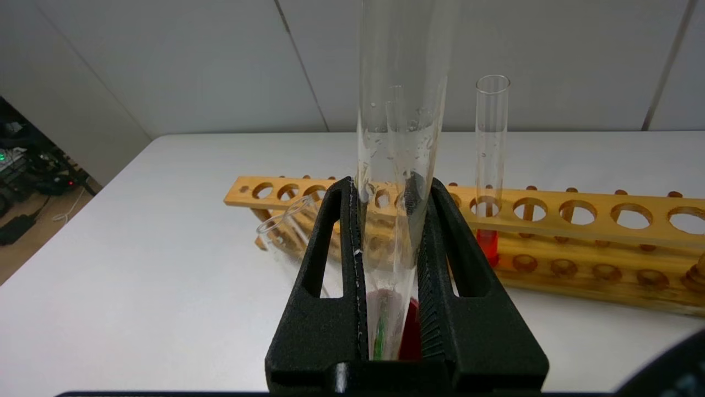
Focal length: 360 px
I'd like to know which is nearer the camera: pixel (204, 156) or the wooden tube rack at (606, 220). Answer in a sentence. Comparing how far pixel (204, 156) and the wooden tube rack at (606, 220) are from the camera, the nearer is the wooden tube rack at (606, 220).
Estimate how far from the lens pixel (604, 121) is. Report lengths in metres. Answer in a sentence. The distance from the camera to pixel (604, 121) is 0.394 metres.
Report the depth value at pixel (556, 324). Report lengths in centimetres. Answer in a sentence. Pixel (556, 324) is at a depth of 27.7 centimetres.
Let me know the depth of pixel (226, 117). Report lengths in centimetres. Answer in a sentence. The depth of pixel (226, 117) is 61.1 centimetres.
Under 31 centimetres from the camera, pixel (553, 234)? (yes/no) yes
